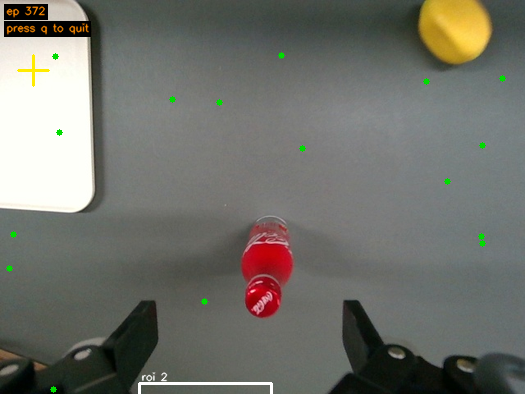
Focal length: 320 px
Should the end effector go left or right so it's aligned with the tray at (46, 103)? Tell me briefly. Should be left.
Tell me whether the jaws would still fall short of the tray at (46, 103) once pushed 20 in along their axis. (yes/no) no
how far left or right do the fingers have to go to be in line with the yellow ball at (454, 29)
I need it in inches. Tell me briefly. Maybe 8.2 in to the right.
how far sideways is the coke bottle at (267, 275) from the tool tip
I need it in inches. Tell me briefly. 0.4 in to the right or so.
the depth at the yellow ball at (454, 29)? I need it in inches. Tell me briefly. Estimated at 13.1 in.
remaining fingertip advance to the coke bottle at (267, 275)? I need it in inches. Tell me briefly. 4.1 in or so.
